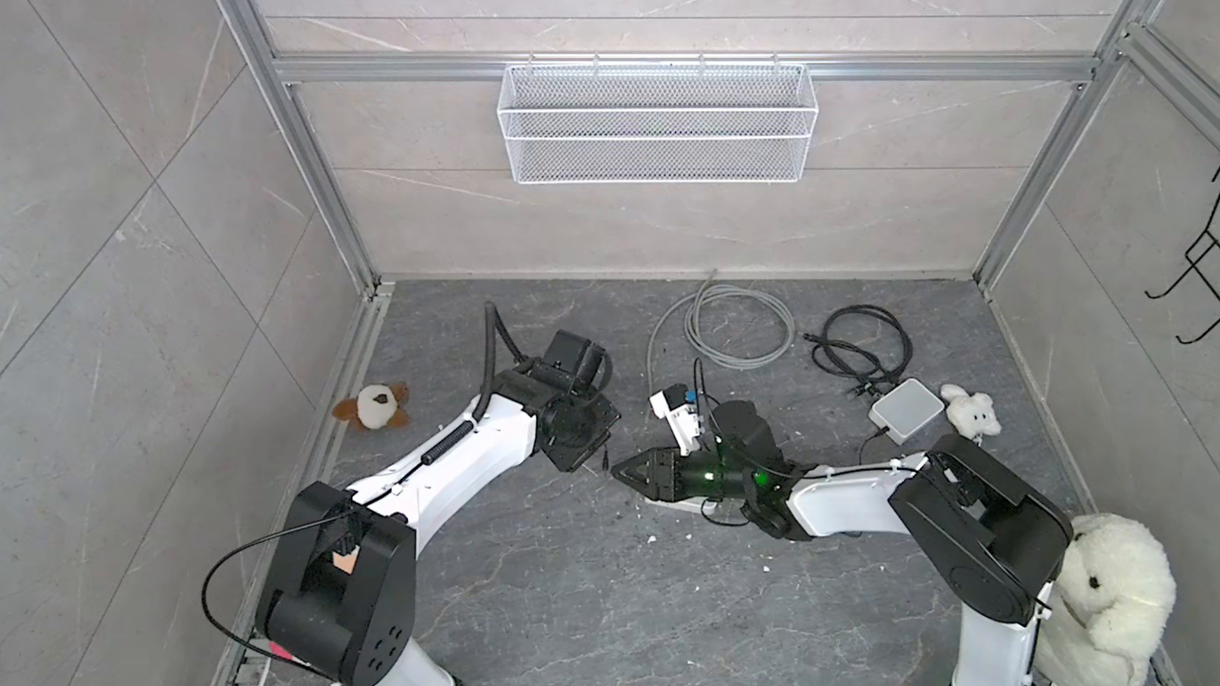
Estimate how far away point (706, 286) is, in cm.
120.2
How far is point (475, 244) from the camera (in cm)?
121.0
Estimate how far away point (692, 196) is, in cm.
113.1
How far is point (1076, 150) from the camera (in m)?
1.035
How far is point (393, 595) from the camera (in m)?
0.458
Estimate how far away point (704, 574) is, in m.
0.878
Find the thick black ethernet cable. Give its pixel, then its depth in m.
(865, 343), 1.131 m
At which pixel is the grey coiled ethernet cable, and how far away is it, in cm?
(733, 326), 116.1 cm
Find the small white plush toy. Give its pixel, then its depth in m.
(972, 415), 1.003 m
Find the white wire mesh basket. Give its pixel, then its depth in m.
(550, 108), 0.942 m
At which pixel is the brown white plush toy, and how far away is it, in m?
(376, 407), 1.013 m
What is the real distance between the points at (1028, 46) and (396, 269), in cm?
111.9
